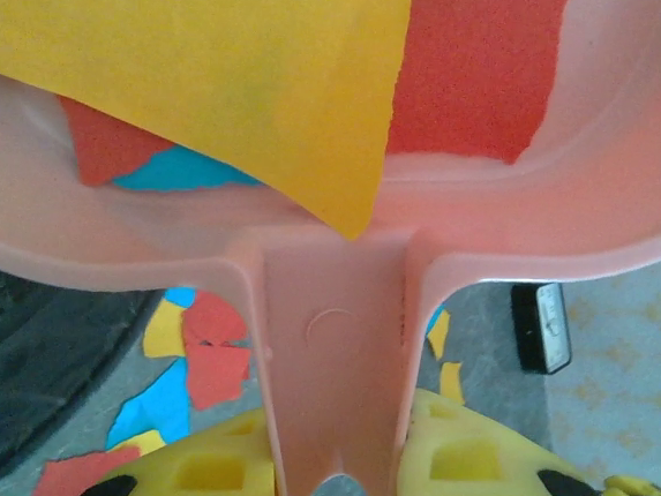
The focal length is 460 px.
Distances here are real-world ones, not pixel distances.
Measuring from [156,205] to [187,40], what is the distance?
2.9 centimetres

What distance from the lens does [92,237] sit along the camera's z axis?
66 mm

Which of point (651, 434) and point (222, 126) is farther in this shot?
point (651, 434)

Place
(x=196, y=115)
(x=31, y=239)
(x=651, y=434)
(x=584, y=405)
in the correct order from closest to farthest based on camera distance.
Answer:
(x=31, y=239) < (x=196, y=115) < (x=651, y=434) < (x=584, y=405)

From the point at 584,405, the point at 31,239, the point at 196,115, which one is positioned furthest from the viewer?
the point at 584,405

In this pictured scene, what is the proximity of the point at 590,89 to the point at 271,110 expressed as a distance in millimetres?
58

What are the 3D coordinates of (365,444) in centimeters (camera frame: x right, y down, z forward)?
(0.6, 3.2, 7.4)

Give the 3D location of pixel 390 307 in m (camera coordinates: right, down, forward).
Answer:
(0.009, 0.009, 0.067)

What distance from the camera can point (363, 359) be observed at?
0.069 m

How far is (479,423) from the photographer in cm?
7.2

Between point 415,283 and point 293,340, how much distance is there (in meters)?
0.020

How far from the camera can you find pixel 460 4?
0.257 ft

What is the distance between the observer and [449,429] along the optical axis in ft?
0.233

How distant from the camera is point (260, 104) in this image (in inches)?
3.21

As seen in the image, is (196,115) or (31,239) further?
(196,115)

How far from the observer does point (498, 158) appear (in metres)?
0.086

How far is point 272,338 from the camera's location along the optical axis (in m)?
0.067

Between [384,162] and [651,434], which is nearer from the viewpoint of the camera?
[384,162]

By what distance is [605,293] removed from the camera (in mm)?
769

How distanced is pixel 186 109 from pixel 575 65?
0.231 feet

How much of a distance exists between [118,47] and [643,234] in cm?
8.9

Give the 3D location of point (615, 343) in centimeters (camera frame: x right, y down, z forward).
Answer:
(47.8, 16.0, 75.3)

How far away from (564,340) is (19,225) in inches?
33.01
